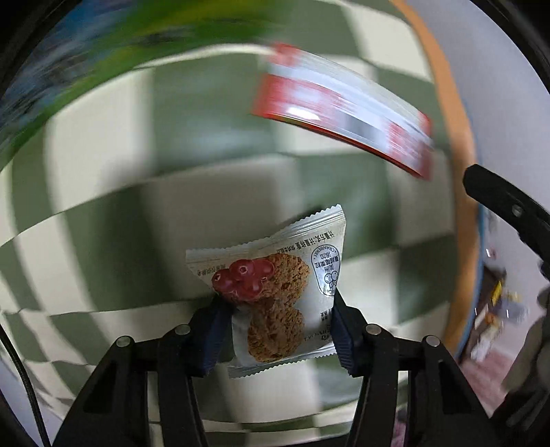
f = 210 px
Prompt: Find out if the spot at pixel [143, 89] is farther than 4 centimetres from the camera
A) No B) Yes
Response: B

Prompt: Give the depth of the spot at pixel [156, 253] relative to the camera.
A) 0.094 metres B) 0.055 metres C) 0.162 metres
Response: A

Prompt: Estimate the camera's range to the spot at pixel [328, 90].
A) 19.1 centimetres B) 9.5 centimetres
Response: B

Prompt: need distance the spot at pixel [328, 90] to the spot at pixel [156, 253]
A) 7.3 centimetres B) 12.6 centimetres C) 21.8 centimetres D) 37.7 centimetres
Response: B

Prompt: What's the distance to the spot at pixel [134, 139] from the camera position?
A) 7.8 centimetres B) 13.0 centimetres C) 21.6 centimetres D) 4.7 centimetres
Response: A

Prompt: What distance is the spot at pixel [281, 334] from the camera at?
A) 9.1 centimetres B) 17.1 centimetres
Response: A

